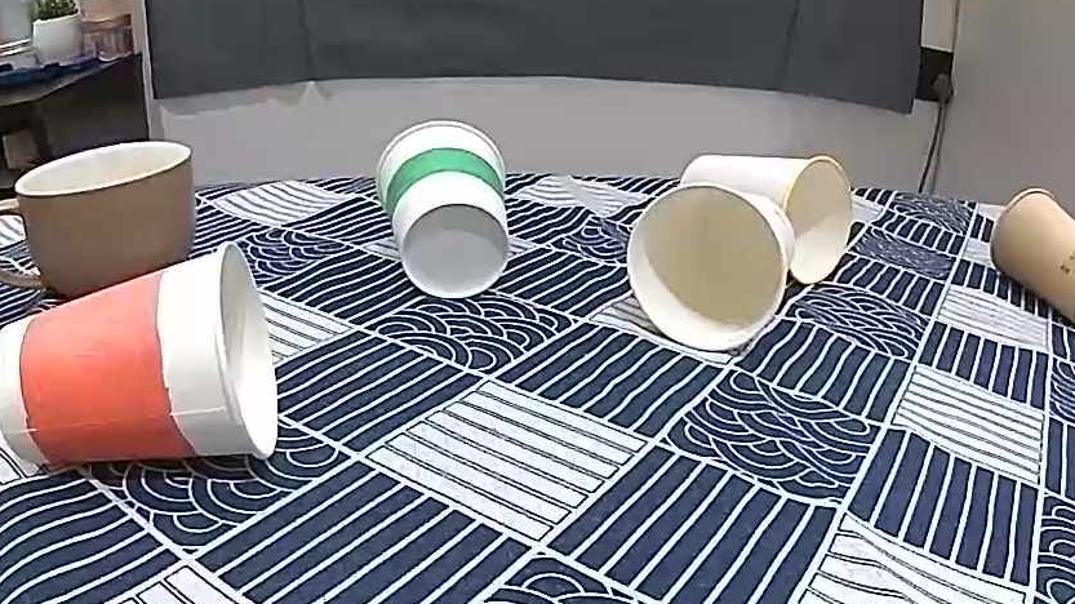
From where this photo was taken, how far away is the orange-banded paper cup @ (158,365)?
I'd estimate 23.4 cm.
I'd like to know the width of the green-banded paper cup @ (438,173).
Close to 5.7 cm.
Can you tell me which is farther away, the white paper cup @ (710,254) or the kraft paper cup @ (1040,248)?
The kraft paper cup.
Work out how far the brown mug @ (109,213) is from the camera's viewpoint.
It's roughly 36.0 cm from the lens.
